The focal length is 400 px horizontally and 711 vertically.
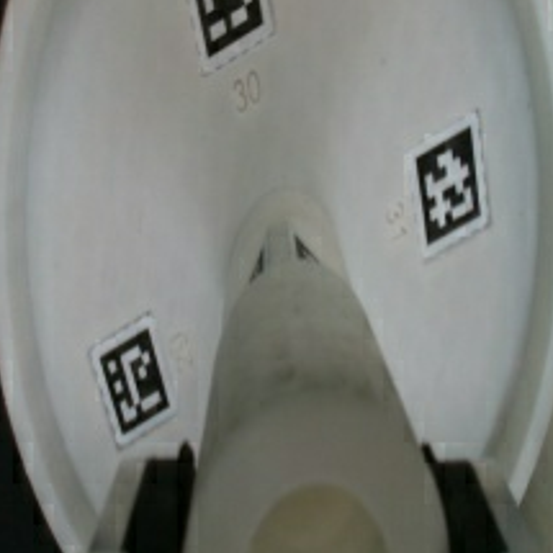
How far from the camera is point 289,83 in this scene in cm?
14.1

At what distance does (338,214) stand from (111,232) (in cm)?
8.3

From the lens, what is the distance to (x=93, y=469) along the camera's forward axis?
6.57 inches

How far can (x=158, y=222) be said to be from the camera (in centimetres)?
14.9

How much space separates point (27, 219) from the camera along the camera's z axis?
147 mm

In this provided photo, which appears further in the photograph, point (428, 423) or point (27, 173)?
point (428, 423)

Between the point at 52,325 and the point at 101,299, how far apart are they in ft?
0.064

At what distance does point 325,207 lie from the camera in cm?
14.9

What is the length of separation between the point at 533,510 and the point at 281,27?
0.475 feet

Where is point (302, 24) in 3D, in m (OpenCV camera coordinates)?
(0.009, -0.048, 0.138)

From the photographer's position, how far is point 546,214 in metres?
0.145

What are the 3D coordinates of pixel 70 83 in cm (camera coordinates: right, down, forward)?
(-7.0, -3.7, 14.0)

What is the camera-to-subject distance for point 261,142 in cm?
14.5

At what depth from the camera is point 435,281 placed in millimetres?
155

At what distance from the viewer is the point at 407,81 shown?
14.1cm

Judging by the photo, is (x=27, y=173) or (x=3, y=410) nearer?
(x=27, y=173)

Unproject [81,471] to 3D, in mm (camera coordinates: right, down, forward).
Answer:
(-79, 44, 166)

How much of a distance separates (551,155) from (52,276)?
17.9 cm

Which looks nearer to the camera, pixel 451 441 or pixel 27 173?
pixel 27 173

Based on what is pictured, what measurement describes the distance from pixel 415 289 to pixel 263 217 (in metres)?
0.061

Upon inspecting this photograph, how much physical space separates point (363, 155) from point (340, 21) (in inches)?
1.07
